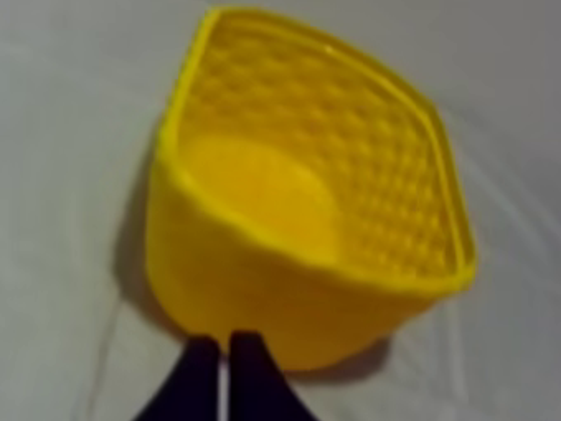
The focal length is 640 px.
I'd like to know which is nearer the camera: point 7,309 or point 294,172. Point 7,309.
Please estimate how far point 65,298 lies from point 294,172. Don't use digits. Twenty-one centimetres.
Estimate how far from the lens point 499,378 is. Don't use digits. Forty-four centimetres.
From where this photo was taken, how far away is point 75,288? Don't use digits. Thirty-four centimetres.
